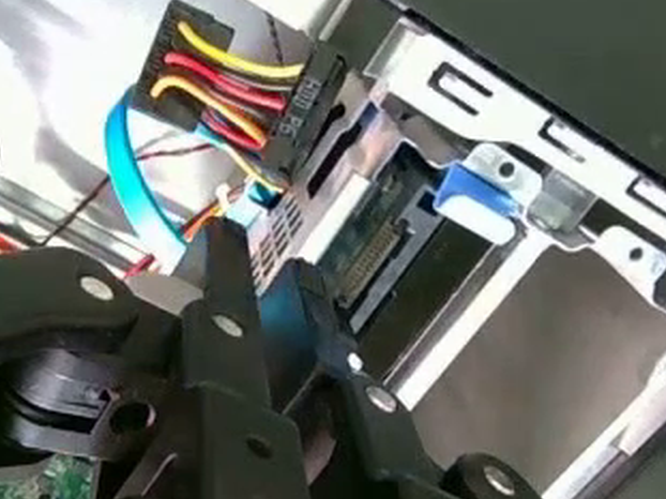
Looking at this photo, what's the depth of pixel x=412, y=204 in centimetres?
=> 18.9
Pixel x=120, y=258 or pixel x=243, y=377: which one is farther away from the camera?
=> pixel x=120, y=258
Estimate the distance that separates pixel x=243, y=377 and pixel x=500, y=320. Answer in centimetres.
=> 21.9
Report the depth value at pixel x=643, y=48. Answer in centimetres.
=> 16.2
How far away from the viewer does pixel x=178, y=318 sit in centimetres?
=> 11.7
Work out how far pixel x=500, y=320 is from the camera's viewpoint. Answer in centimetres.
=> 31.4
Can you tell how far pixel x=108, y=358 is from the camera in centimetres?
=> 10.6
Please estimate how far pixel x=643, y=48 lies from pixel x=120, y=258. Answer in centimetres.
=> 23.7
